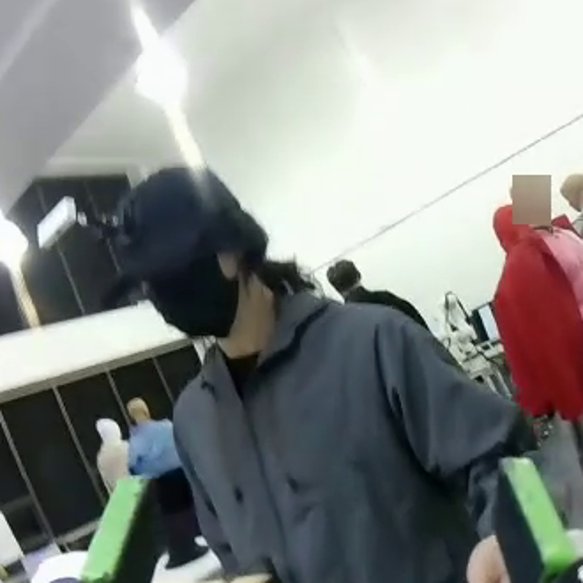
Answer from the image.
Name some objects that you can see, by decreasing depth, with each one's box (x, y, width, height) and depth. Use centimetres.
1. black face mask: [147, 254, 91, 83]; 86.6 cm
2. black cap: [113, 166, 154, 115]; 85.6 cm

